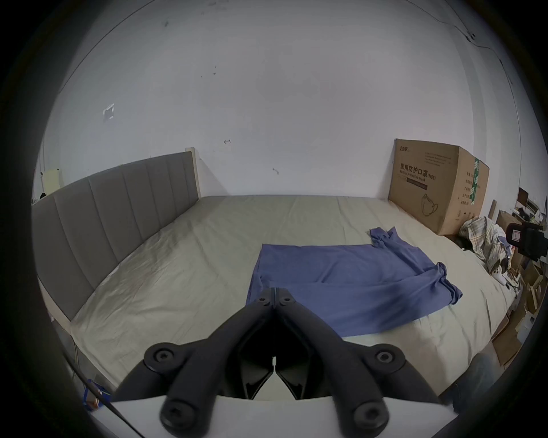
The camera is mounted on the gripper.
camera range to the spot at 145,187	22.8 in
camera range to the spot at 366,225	27.0 in
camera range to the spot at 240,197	42.9 in
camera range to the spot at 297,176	43.3 in
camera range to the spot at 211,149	40.6 in
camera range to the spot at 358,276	16.1 in
